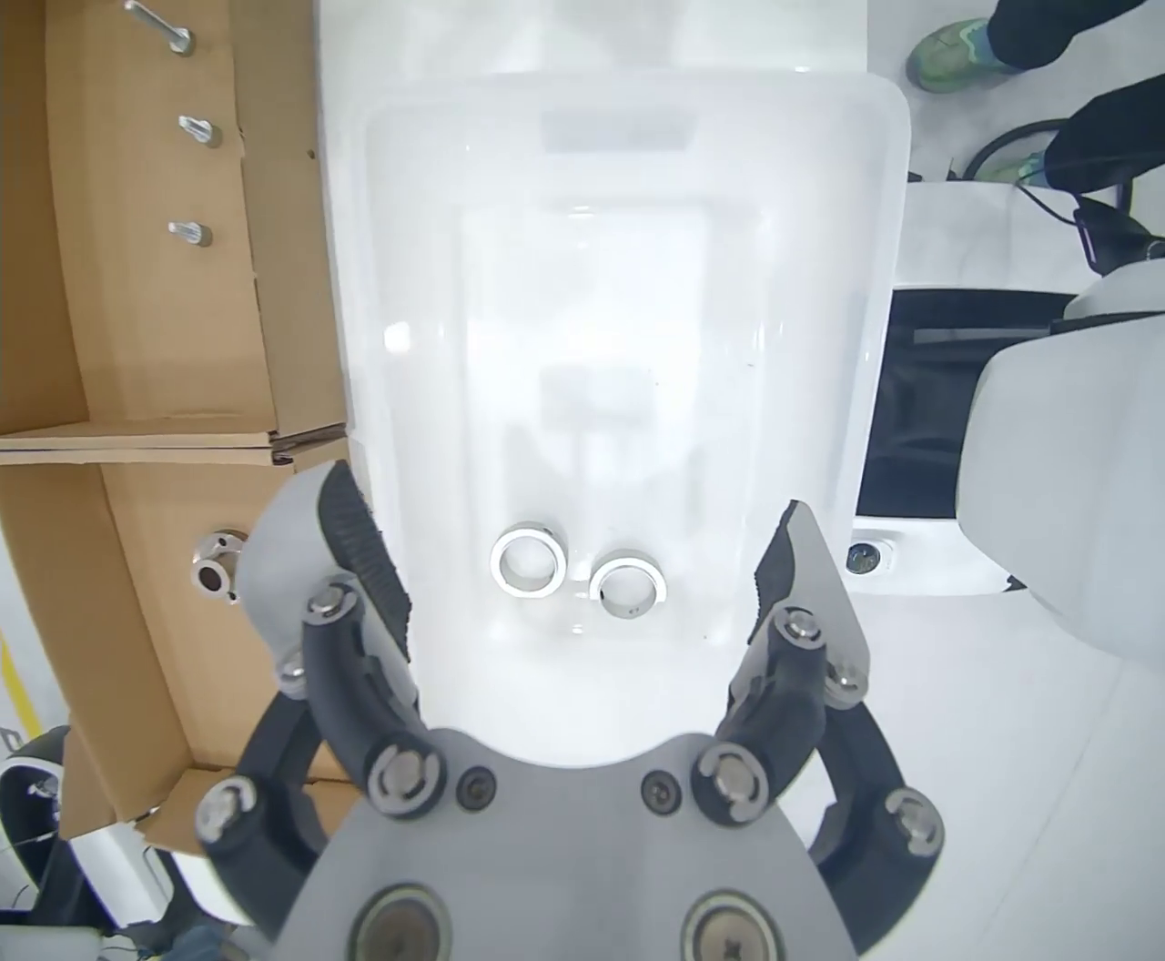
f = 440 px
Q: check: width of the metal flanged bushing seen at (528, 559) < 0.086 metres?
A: Yes.
